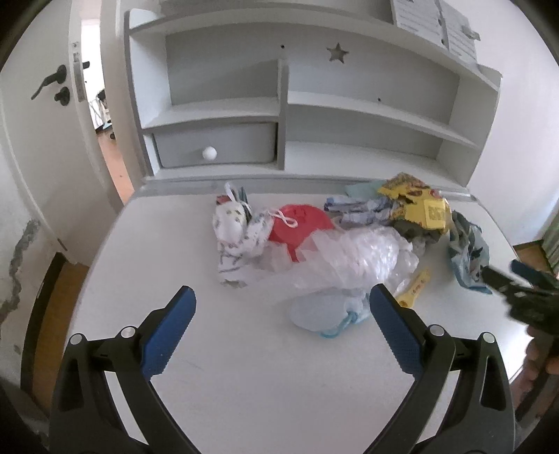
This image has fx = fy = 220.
Of the desk at 245,367 and the surface at 346,122, the more remote from the camera is the surface at 346,122.
Of the surface at 148,234 and the surface at 325,186, the more remote from the camera is the surface at 325,186.
Of the surface at 245,392 and the surface at 211,188, the more remote from the camera is the surface at 211,188.
Relative to the camera, the surface at 341,307 sits at a depth of 16.8 centimetres.
